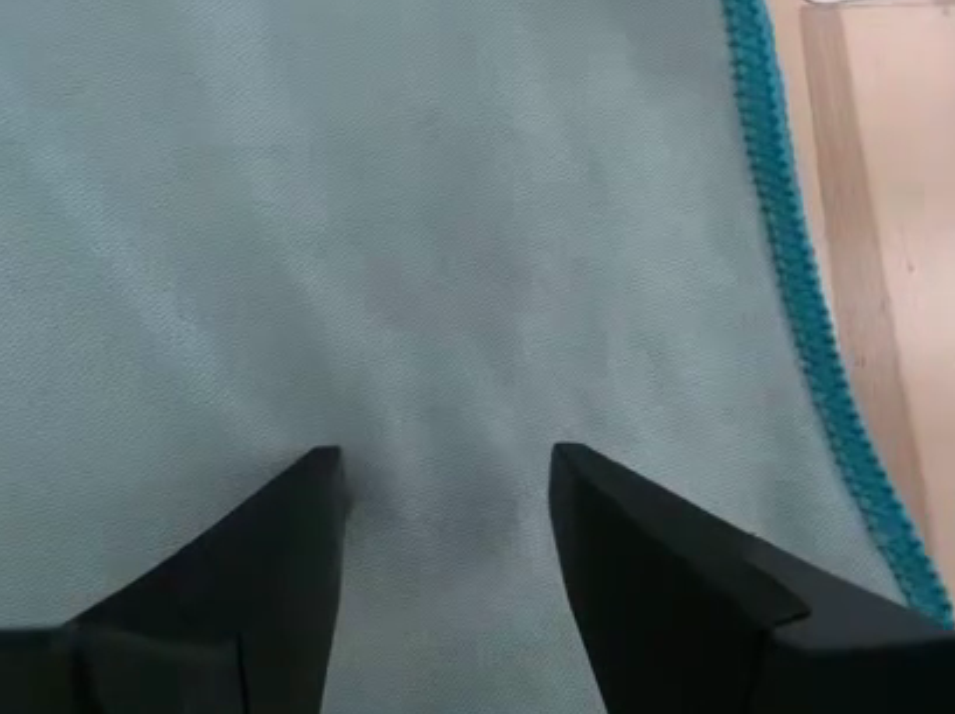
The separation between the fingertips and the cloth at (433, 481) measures 0.1 in.
